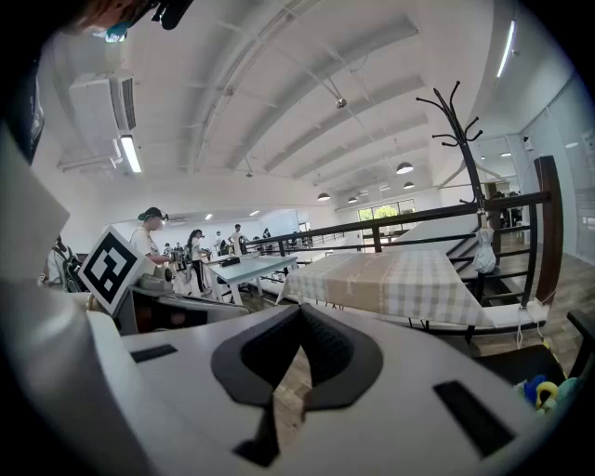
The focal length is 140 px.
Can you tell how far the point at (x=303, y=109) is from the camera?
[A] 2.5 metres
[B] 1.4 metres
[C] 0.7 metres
[A]

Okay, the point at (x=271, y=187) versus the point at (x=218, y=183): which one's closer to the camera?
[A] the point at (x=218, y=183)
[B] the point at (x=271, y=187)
[A]

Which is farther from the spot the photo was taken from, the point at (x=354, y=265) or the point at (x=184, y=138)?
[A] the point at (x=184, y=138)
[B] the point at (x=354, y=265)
[A]

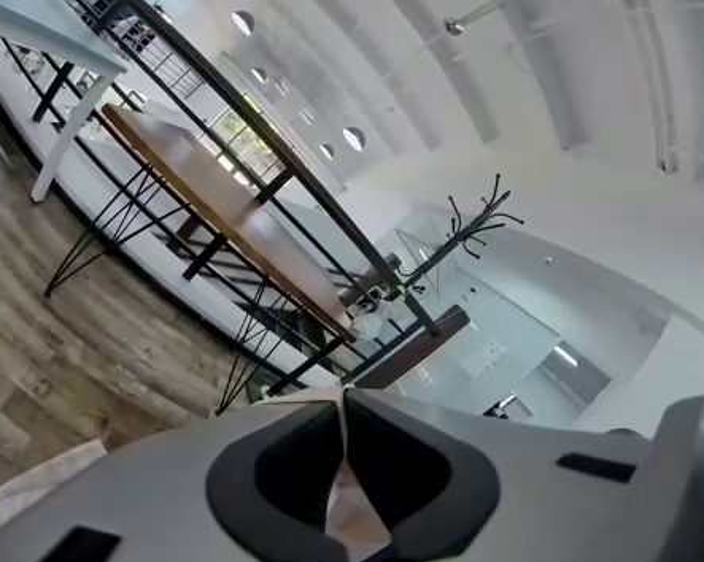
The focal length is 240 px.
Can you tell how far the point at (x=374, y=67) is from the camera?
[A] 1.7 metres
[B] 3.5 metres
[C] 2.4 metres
[B]

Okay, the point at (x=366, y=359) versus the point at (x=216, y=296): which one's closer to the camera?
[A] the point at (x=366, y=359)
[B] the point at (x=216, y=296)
[B]

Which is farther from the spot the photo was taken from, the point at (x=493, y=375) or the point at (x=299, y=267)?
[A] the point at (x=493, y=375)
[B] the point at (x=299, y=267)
[A]

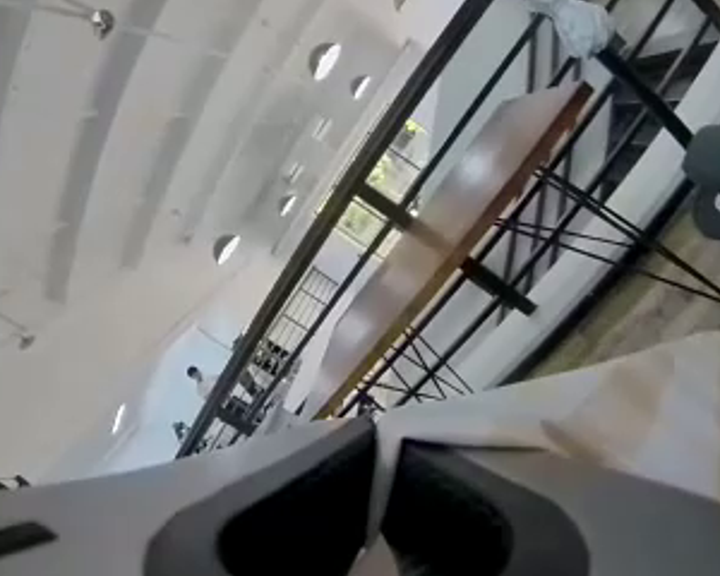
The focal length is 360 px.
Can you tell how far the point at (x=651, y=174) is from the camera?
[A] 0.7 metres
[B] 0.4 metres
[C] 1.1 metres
[C]

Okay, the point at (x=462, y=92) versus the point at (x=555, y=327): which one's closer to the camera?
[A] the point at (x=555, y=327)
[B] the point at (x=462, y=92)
[A]

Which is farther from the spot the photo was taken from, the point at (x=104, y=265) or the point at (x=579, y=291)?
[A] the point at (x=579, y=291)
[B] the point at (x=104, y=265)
[B]

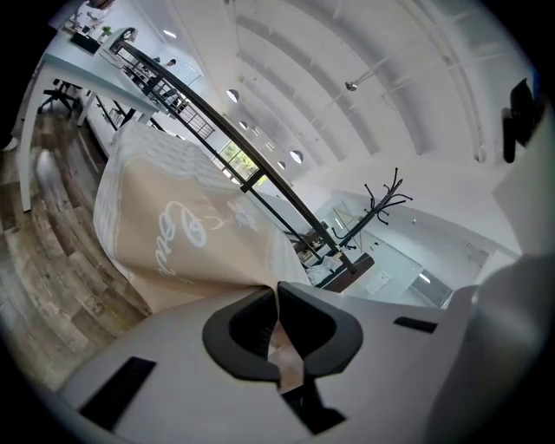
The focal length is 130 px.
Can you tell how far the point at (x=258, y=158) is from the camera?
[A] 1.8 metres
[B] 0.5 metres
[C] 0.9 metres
[C]

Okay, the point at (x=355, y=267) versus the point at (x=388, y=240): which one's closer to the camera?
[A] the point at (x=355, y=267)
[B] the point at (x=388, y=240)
[A]

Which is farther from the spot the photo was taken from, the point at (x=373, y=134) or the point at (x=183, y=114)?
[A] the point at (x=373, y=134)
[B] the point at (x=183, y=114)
[B]

